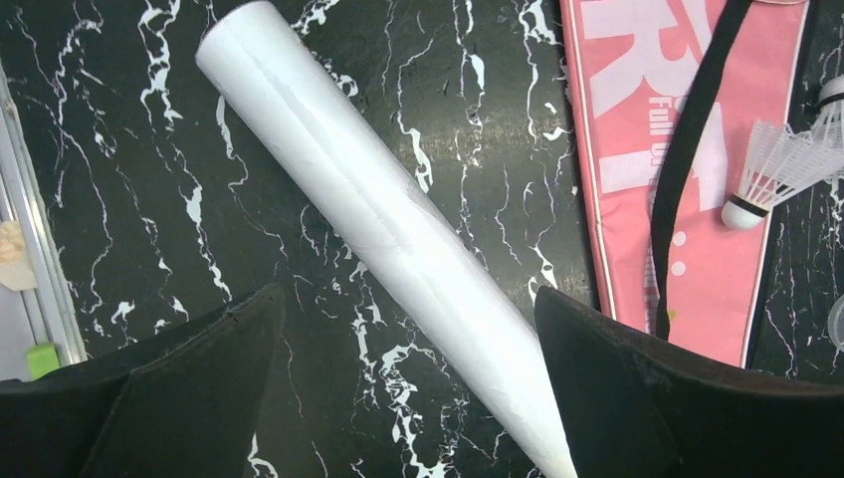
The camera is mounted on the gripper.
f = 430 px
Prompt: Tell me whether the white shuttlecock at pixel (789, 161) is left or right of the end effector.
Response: right

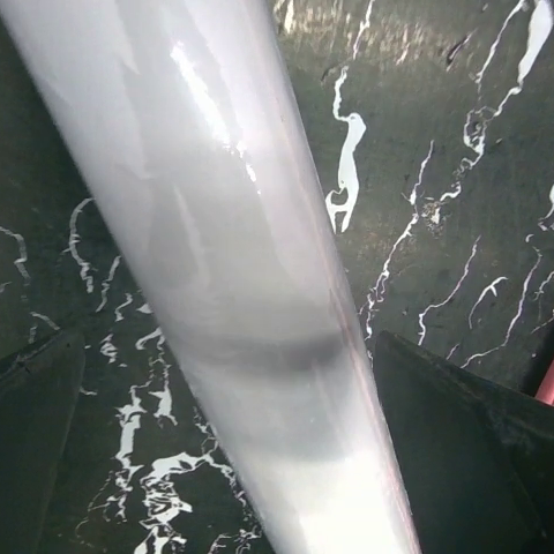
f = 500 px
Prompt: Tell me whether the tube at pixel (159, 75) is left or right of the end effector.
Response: left

